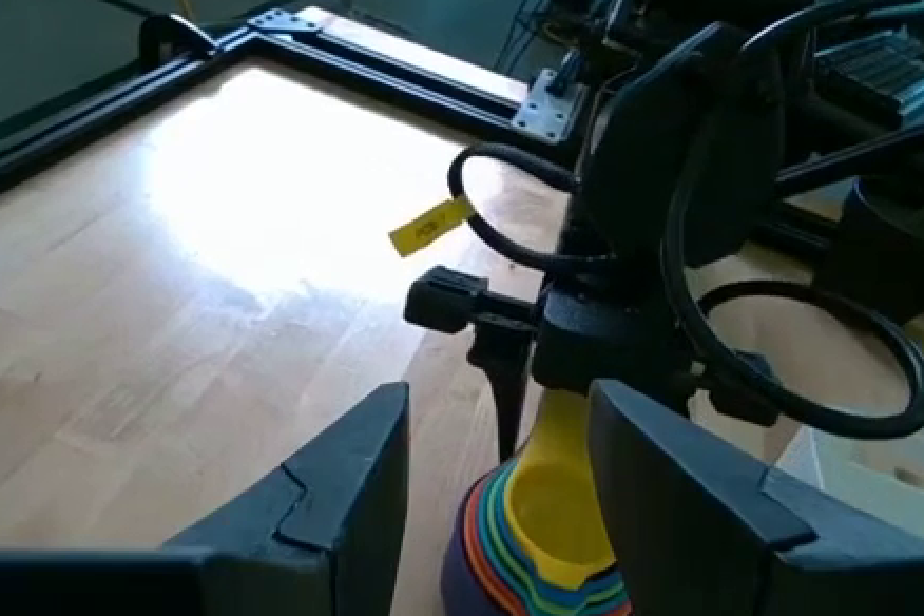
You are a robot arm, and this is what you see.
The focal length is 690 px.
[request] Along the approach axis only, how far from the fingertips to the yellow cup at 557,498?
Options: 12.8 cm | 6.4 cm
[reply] 12.8 cm
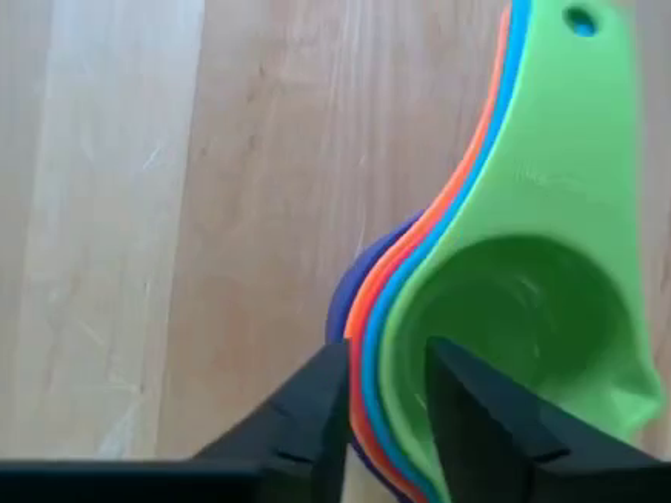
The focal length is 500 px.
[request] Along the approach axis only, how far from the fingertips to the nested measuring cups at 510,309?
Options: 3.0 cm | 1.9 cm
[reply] 3.0 cm
